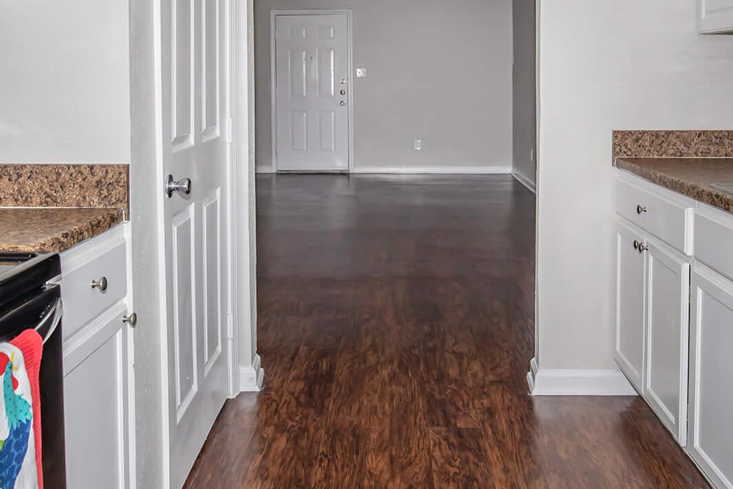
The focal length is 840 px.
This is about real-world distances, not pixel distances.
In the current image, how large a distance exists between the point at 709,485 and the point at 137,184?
1.83m

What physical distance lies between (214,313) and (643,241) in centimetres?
147

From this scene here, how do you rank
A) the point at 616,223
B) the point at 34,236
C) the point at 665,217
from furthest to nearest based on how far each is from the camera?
the point at 616,223, the point at 665,217, the point at 34,236

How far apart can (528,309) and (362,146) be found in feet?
20.1

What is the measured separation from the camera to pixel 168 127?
222cm

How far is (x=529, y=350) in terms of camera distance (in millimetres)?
3779

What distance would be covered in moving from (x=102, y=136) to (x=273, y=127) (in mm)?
8403

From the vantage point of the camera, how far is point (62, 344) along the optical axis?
1.67 metres

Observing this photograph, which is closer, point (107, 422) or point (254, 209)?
point (107, 422)

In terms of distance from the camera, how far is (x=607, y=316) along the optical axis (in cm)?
327

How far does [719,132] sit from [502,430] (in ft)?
4.48

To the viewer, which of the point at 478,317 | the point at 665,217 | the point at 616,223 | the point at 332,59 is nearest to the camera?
the point at 665,217

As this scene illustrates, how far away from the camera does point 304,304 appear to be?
449 cm

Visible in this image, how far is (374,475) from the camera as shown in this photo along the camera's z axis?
2.65 metres

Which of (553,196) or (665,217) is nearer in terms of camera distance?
(665,217)

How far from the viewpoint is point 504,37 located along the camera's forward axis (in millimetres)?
9769

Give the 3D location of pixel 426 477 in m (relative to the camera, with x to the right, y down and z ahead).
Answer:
(0.18, 0.69, 2.63)

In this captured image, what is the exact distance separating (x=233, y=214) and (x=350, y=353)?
3.06 ft

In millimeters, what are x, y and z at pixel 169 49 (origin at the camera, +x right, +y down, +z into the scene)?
(-532, -530, 2217)

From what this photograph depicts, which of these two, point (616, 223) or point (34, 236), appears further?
point (616, 223)

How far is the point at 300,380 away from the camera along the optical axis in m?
3.42

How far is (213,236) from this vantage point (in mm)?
2849

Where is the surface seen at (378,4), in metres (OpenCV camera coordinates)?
(0.15, -2.88, 9.75)
